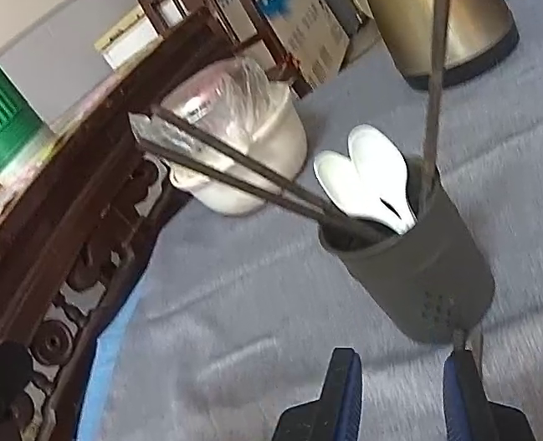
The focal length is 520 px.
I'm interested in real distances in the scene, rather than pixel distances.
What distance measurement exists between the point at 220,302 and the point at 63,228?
27.1 centimetres

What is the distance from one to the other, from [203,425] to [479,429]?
36.3cm

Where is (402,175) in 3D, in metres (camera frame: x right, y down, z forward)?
(0.080, -0.028, 0.309)

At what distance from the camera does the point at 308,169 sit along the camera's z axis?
0.608 m

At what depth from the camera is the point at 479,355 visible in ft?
0.930

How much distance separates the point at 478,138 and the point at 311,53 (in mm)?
1964

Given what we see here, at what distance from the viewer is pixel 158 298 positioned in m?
0.614

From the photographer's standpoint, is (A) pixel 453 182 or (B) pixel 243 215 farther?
(B) pixel 243 215

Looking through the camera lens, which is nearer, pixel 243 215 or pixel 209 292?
pixel 209 292

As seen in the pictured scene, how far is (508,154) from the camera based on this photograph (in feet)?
1.322

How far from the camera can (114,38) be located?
184.6 cm

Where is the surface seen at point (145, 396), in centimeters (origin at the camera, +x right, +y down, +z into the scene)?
(-13.5, 17.4, 49.2)

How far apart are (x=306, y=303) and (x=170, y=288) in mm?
237

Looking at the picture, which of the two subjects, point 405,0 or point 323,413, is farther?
point 405,0

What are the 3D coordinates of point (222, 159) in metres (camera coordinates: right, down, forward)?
(-0.054, -0.065, 0.555)

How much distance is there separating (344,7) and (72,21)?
1.537 meters

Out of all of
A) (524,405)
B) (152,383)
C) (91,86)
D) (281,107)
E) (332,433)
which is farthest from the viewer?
(91,86)

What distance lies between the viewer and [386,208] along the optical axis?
317 millimetres

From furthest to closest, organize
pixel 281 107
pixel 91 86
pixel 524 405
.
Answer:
pixel 91 86 → pixel 281 107 → pixel 524 405

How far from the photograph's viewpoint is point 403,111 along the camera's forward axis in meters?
0.570

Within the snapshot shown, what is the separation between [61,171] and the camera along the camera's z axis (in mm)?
666

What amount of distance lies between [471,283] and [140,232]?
559 mm

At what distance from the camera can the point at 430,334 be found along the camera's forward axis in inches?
12.30
